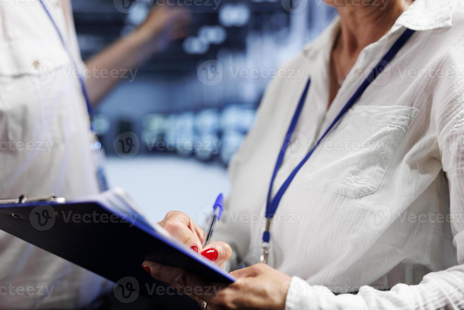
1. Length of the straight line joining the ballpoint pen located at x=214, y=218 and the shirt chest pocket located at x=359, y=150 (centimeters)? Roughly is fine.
It's about 23 cm.
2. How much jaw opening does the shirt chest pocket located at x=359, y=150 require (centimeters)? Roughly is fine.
Just about 10 cm.
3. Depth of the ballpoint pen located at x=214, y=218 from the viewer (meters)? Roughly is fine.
I'd estimate 0.82 m.
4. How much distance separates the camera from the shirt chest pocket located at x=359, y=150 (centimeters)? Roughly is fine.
81 cm, roughly.
